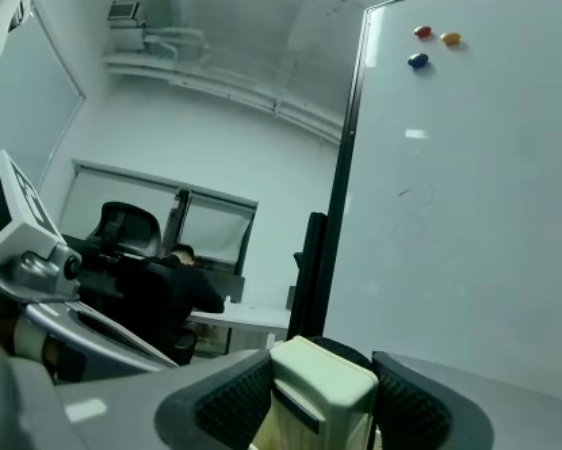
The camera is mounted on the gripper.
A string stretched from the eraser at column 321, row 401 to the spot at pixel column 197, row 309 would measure 55 inches.
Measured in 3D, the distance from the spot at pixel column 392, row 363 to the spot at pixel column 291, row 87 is 113 inches.
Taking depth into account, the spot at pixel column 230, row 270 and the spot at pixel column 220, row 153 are 48 inches apart.
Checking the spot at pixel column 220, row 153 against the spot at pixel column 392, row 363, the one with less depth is the spot at pixel column 392, row 363.
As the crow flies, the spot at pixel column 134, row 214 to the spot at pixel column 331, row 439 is 37 inches.
